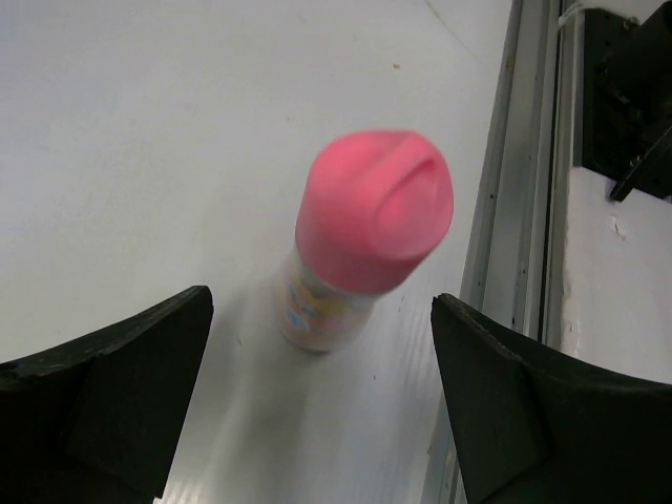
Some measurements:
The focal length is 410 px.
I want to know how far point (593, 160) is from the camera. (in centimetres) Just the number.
30.2

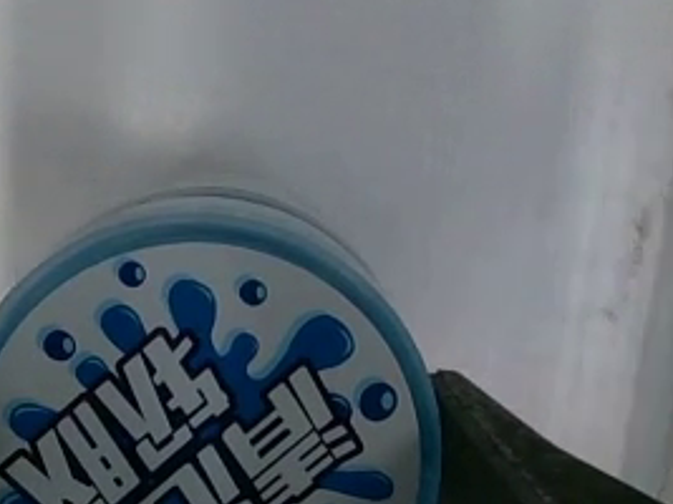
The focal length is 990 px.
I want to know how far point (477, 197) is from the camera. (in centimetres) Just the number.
22.2

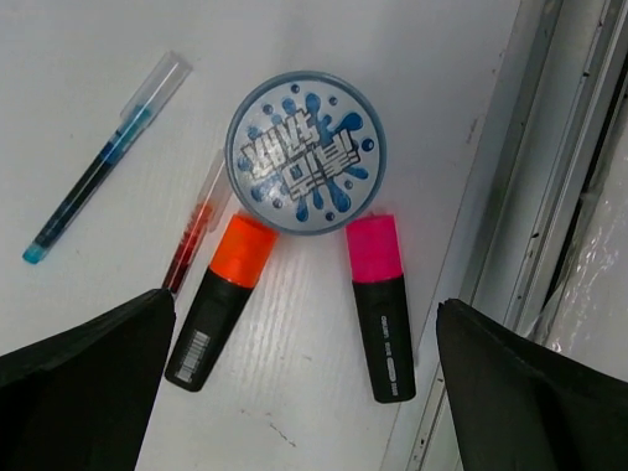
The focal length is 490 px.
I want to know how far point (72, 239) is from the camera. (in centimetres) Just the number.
27.5

